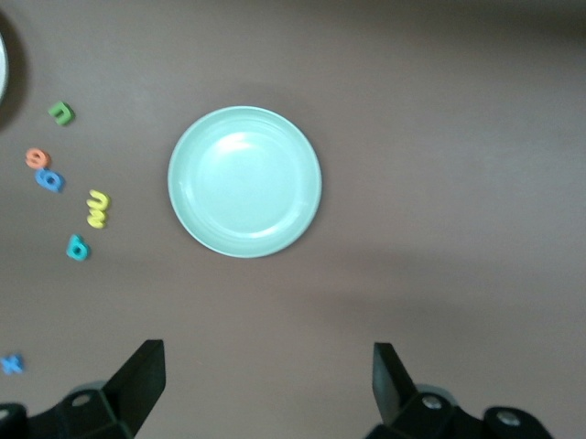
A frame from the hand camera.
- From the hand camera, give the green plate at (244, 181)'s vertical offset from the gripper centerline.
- 7.6 centimeters up relative to the gripper axis.
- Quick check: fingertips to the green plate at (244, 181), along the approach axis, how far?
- 33.3 centimeters in the pointing direction.
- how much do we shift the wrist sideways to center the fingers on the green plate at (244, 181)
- Looks like 5.6 centimeters to the left.
